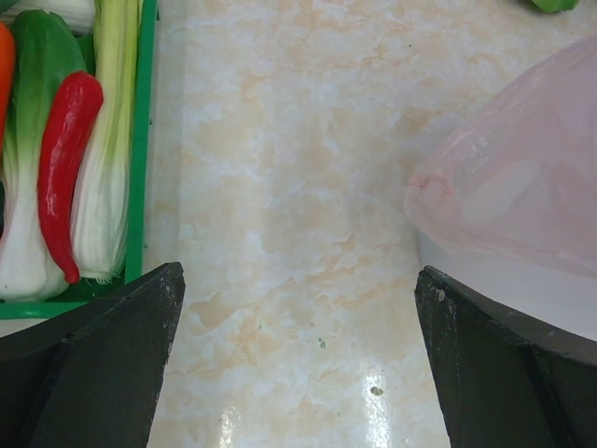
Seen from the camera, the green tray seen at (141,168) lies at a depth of 33.2cm.
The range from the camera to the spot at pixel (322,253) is 40.6cm.
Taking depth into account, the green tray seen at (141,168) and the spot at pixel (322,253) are 18.7cm apart.
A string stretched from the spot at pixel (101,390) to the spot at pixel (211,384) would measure 28.6cm.
